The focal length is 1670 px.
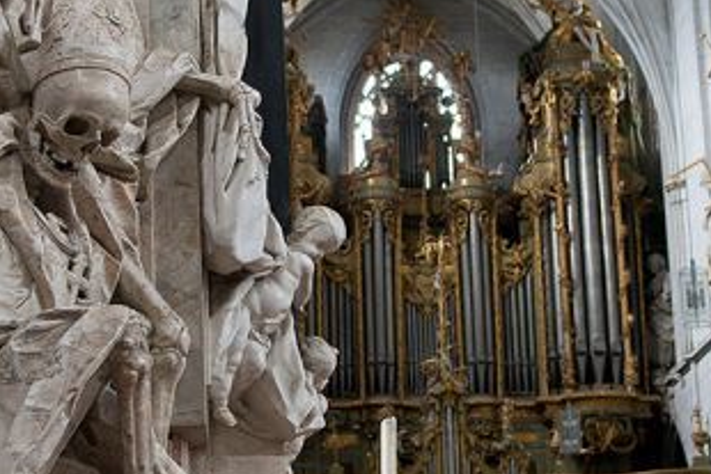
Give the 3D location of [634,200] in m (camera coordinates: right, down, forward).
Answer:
(3.47, -0.46, 20.98)

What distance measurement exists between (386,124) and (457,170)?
1.32 meters

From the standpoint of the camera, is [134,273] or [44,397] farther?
[134,273]

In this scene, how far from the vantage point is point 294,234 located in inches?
196

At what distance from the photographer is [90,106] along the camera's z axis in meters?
3.21

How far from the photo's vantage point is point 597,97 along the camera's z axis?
69.3ft

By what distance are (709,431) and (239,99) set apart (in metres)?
15.1

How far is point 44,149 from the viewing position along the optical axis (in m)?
3.24

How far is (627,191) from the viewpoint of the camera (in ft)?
68.5

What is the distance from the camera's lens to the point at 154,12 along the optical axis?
4202 millimetres

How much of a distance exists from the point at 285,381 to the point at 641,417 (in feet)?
53.3

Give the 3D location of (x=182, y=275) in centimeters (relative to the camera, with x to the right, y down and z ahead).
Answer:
(-42, 9, 401)

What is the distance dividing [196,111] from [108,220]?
0.74 metres

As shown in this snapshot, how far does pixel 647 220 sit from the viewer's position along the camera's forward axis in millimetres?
21397

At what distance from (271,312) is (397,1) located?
19.5 meters

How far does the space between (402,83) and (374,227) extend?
2.67 m

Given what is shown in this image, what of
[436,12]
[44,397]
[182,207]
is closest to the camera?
[44,397]

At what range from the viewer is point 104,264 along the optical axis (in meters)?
3.36

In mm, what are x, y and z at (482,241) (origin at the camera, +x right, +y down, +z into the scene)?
(1607, 58, 21212)

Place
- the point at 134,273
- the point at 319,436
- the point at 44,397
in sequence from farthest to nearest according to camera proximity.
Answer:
the point at 319,436 > the point at 134,273 > the point at 44,397

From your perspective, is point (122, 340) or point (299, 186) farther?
point (299, 186)

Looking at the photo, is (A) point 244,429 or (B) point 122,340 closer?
(B) point 122,340

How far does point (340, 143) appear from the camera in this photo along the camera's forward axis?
23972mm
